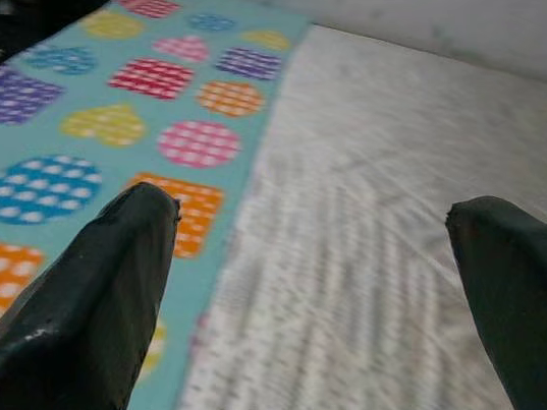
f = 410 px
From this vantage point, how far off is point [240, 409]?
380 mm.
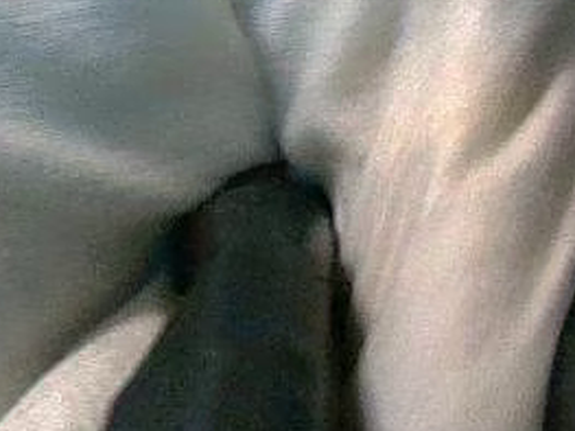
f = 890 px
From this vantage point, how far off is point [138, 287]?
88 mm.
